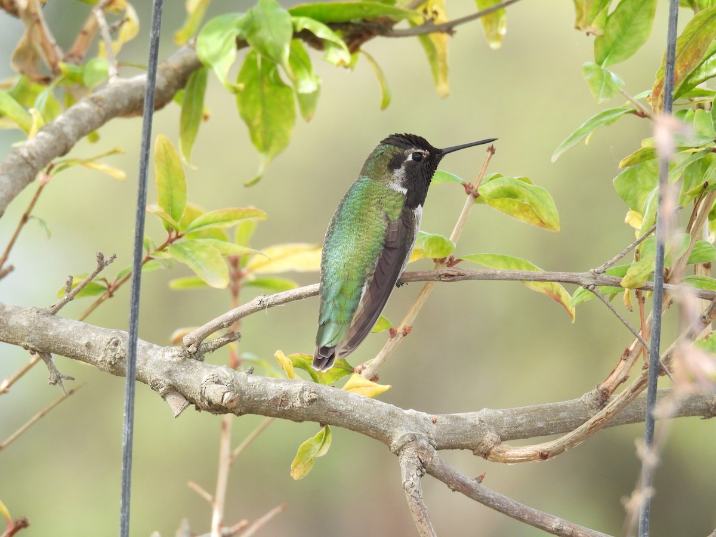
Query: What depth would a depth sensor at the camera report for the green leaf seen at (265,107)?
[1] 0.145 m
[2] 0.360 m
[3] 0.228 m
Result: 2
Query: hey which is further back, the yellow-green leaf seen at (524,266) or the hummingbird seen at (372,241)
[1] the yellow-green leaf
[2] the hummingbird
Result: 2
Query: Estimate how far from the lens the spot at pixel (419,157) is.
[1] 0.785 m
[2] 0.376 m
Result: 2
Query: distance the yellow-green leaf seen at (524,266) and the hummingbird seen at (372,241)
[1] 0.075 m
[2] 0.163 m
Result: 1
